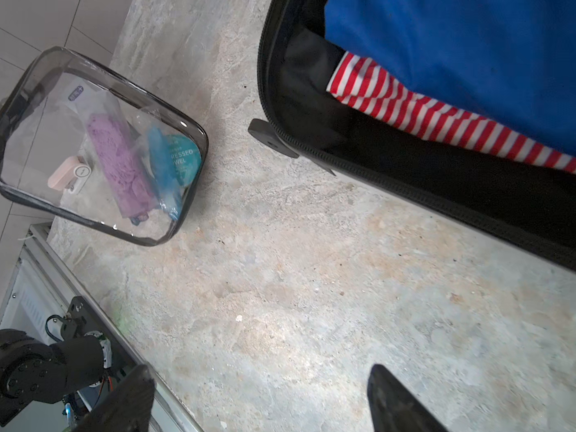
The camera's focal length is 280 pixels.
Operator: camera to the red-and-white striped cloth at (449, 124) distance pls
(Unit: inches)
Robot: About 8 inches from the camera.
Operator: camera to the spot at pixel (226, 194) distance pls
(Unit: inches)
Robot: About 13 inches from the camera.
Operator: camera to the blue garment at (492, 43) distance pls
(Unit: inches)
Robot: About 7 inches from the camera.
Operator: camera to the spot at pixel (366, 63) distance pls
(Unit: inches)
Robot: About 8 inches from the camera.
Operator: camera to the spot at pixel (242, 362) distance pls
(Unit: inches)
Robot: About 12 inches from the camera.
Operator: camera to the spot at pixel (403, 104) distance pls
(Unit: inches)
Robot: About 9 inches from the camera.
